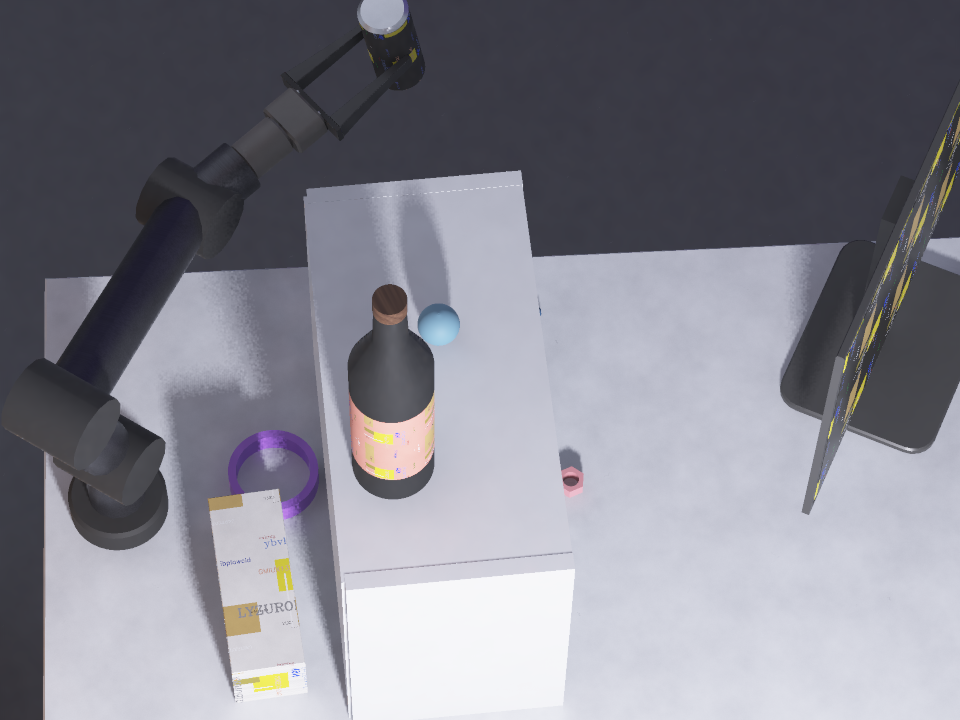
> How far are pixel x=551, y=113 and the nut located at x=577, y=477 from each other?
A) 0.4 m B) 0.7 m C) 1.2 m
C
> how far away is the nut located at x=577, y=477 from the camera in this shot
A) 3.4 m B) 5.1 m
A
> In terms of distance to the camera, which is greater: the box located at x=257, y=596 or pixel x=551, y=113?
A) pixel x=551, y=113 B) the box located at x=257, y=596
A
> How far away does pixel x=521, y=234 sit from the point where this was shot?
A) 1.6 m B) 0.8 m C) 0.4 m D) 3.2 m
D
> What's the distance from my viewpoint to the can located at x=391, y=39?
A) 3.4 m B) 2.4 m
A
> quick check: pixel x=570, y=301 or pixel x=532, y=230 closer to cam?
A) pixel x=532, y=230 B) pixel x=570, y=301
B
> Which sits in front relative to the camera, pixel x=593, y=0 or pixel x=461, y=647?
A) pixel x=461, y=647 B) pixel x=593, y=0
A
